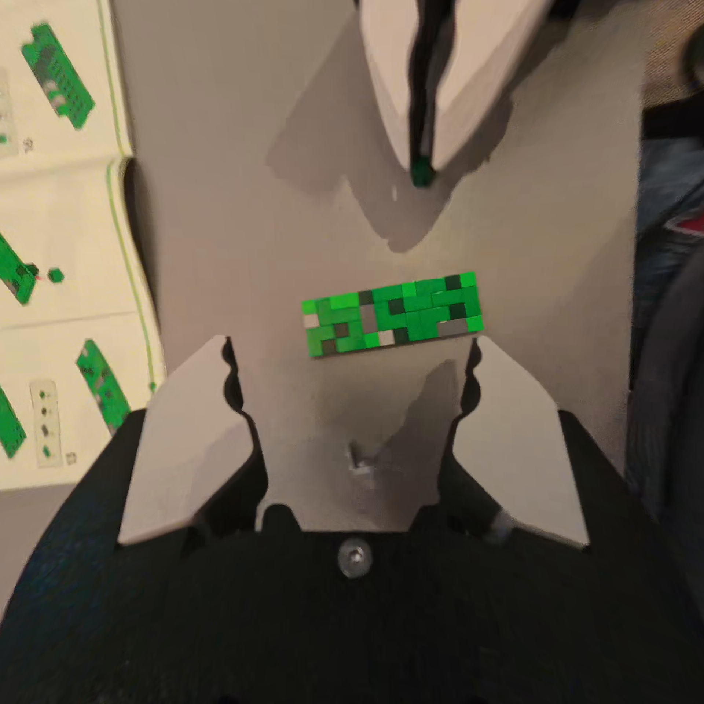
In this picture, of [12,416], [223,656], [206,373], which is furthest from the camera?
[12,416]

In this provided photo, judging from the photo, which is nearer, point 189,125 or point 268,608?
point 268,608

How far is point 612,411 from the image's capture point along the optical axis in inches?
6.37

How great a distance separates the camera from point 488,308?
0.546 ft

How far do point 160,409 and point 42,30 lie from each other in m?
0.27

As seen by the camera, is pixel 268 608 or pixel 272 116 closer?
pixel 268 608

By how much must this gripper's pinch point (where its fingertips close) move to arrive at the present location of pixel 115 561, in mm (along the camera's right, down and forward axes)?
(-42, 46, -92)

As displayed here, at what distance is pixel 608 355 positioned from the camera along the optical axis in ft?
0.53

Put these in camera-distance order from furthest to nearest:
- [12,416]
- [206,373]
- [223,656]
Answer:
[12,416]
[206,373]
[223,656]

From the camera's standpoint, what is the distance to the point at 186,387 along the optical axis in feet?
0.30

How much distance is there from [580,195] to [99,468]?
23.4 cm

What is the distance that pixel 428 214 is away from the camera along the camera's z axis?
16.8cm

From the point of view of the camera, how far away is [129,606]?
4.6 centimetres

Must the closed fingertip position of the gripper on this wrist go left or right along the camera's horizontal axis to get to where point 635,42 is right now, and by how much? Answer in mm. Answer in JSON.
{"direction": "right", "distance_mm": 152}

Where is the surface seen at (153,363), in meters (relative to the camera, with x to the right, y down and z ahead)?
(-0.121, 0.007, 0.180)

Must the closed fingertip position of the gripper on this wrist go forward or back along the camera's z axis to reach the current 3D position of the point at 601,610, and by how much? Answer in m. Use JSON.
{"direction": "back", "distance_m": 0.097}

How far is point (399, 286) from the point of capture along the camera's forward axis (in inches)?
6.48

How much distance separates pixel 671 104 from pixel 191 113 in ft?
1.32

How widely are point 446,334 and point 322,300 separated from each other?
0.07m

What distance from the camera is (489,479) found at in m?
0.07

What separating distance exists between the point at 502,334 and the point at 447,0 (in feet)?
0.48

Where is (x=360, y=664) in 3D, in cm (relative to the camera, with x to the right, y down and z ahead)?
(0.1, 4.1, 3.9)

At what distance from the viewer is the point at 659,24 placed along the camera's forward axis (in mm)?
698

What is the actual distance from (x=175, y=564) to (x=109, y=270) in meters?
0.18

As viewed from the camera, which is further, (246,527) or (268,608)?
(246,527)

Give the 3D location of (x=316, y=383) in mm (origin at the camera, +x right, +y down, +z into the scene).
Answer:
(-21, 19, 174)

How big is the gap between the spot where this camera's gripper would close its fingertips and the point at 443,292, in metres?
0.06
